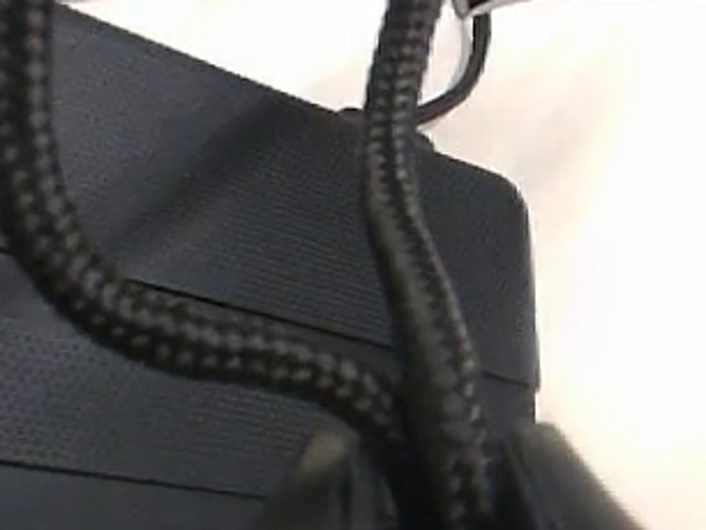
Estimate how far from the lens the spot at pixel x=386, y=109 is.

The camera is 11.4 centimeters from the spot at pixel x=386, y=109.

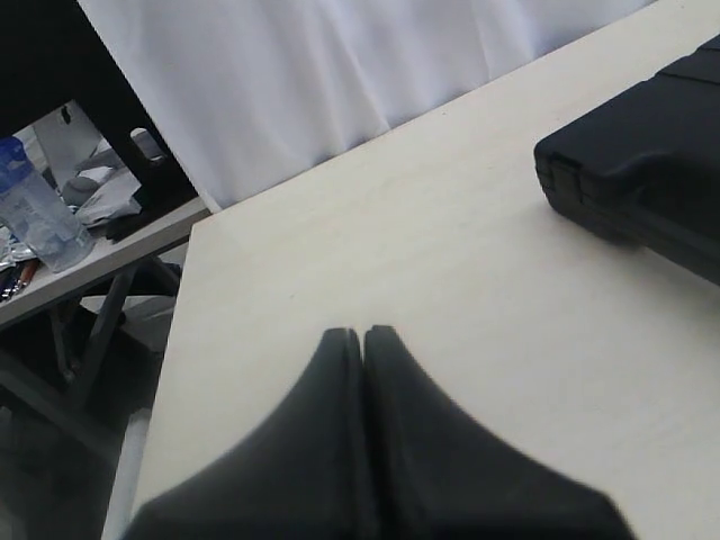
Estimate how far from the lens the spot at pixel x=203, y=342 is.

The camera is 48.7 centimeters from the spot at pixel x=203, y=342.

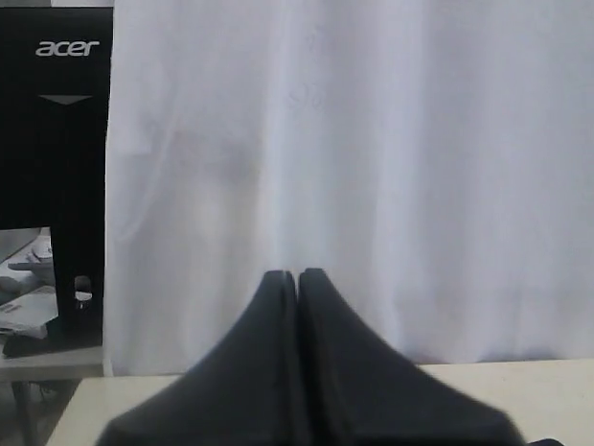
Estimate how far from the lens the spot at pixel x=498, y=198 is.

The camera is 68.2 centimeters from the spot at pixel x=498, y=198.

